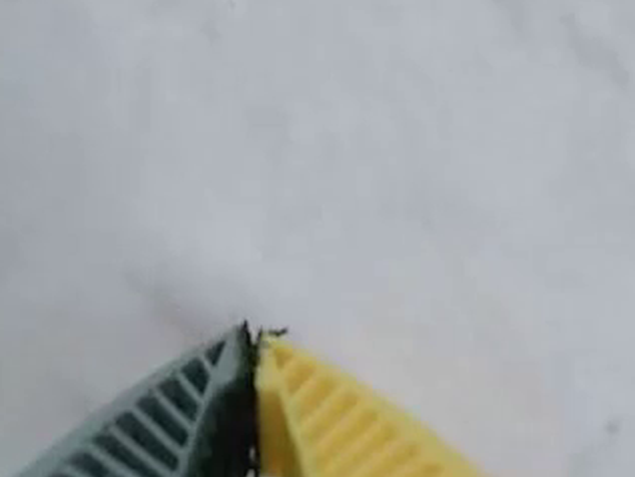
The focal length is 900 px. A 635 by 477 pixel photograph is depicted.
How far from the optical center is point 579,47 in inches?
5.67

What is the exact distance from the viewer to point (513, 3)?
0.485 feet

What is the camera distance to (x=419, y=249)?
0.15 m

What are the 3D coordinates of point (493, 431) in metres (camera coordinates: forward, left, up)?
(0.144, -0.028, -0.030)

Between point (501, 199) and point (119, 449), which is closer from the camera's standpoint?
point (119, 449)

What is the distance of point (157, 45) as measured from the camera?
16.8 centimetres

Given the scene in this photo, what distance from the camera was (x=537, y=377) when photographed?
0.468ft

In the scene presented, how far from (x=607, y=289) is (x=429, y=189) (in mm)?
32

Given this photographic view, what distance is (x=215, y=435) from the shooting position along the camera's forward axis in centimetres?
10.9

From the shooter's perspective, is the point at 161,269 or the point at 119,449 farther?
the point at 161,269

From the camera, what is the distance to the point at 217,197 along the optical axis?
0.530 feet

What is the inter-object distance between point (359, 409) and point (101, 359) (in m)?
0.07

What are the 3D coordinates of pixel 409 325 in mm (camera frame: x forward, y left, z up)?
(149, -15, -14)

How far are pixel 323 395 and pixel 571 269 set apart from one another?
4.8 cm

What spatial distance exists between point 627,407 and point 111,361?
8.8cm

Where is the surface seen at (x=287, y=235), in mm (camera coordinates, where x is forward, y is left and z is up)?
(157, 5, 1)

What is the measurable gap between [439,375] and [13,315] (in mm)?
82

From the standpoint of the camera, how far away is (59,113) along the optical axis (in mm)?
173

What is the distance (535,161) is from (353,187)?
0.100 ft

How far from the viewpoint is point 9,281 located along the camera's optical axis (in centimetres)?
17.4
